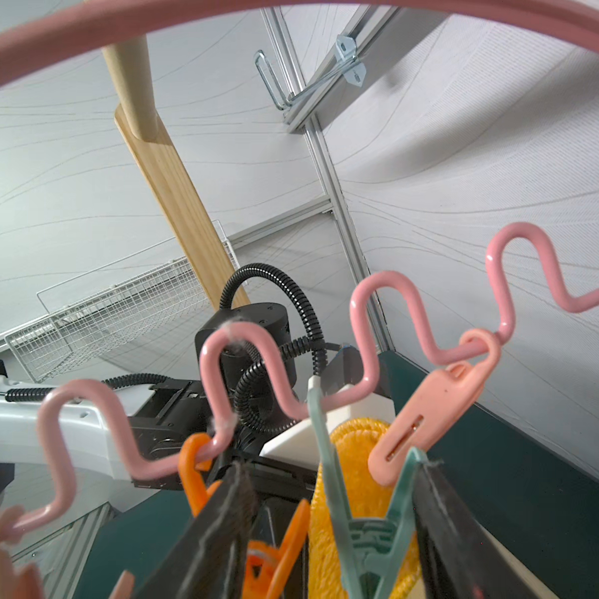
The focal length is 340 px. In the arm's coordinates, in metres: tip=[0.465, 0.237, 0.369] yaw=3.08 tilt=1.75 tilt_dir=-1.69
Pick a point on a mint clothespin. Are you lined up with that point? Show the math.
Mint clothespin: pixel (366, 540)
Spot straight below the gripper: below the image
Offset right in the image ≈ 0.004 m
Offset up in the image ≈ 0.001 m
Image right, in the arm's axes = (cos(yaw), sin(yaw)) = (cos(3.08), sin(3.08)) = (-0.998, 0.062)
Image up, in the arm's axes = (-sin(yaw), cos(yaw)) = (-0.062, -0.998)
Move = offset right × image right + offset up × image up = 0.004 × (-0.998, 0.062) + 0.001 × (-0.062, -0.998) = (-0.004, -0.001) m
Goal = tip + move = (0.465, 0.237) + (-0.004, -0.001) = (0.461, 0.236) m
Length of the move = √((-0.004)² + (-0.001)²) = 0.004 m
Lined up (within 0.02 m)? 0.004 < 0.02, so yes
